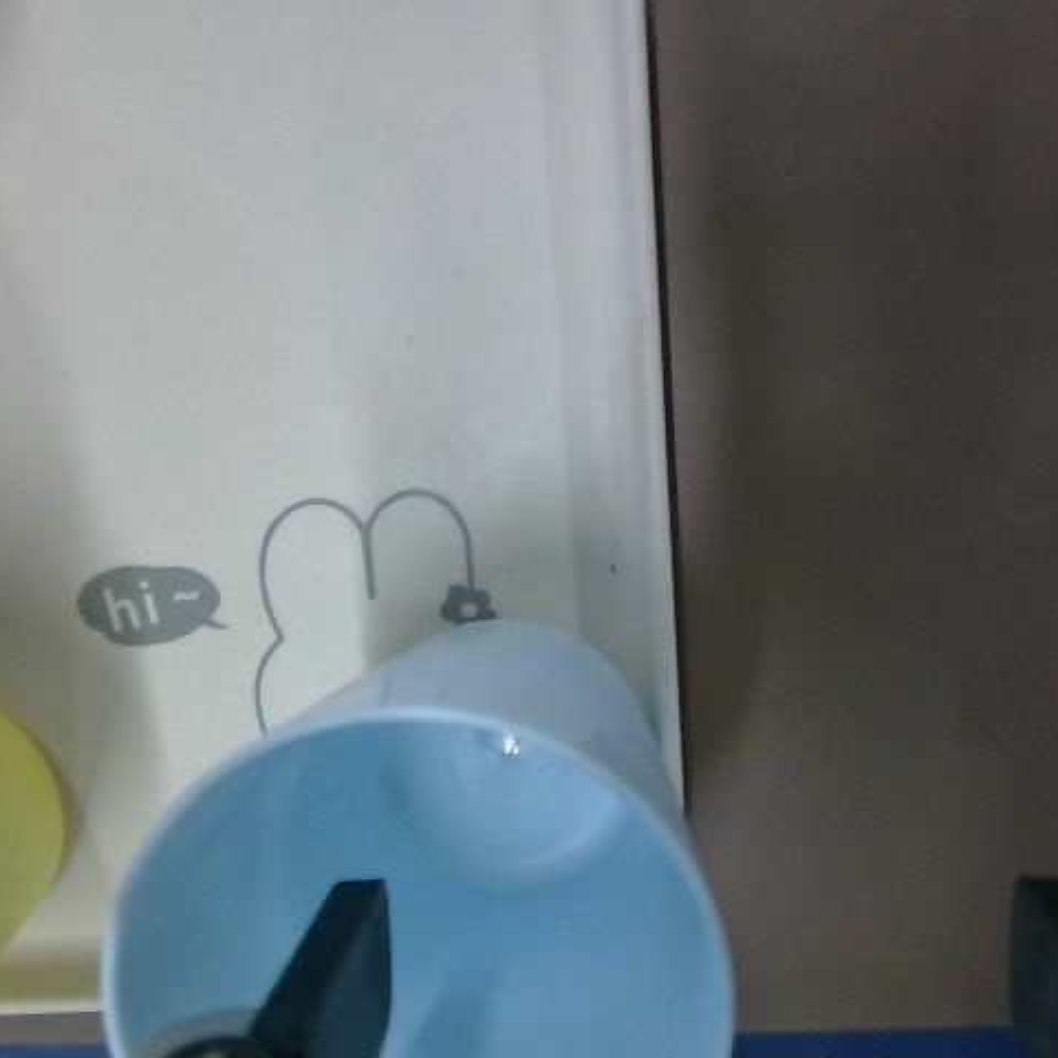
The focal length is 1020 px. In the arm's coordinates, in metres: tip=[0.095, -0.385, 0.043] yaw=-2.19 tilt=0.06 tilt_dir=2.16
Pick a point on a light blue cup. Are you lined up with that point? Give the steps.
Light blue cup: pixel (486, 772)
Where the gripper would land: (710, 899)
Gap right in the image ≈ -0.042 m
Gap up in the image ≈ 0.004 m
Image right, in the arm's axes = (cos(yaw), sin(yaw)) = (cos(-2.19), sin(-2.19)) = (-0.580, -0.814)
Image up, in the arm's axes = (-sin(yaw), cos(yaw)) = (0.814, -0.580)
Move = gap right * image right + gap up * image up = -0.042 * (-0.580, -0.814) + 0.004 * (0.814, -0.580) = (0.028, 0.032) m
Goal = tip + move = (0.095, -0.385) + (0.028, 0.032) = (0.123, -0.353) m
Length of the move = sqrt(0.028^2 + 0.032^2) = 0.043 m
Lined up (within 0.02 m)? 0.043 >= 0.02, so no
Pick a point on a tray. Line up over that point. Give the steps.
Tray: pixel (289, 309)
Where the gripper would land: (710, 899)
Gap right in the image ≈ -0.077 m
Gap up in the image ≈ 0.094 m
Image right, in the arm's axes = (cos(yaw), sin(yaw)) = (cos(-2.19), sin(-2.19)) = (-0.580, -0.814)
Image up, in the arm's axes = (-sin(yaw), cos(yaw)) = (0.814, -0.580)
Move = gap right * image right + gap up * image up = -0.077 * (-0.580, -0.814) + 0.094 * (0.814, -0.580) = (0.121, 0.008) m
Goal = tip + move = (0.095, -0.385) + (0.121, 0.008) = (0.216, -0.377) m
Length of the move = sqrt(0.121^2 + 0.008^2) = 0.121 m
Lined up already (within 0.02 m)? 0.121 >= 0.02, so no
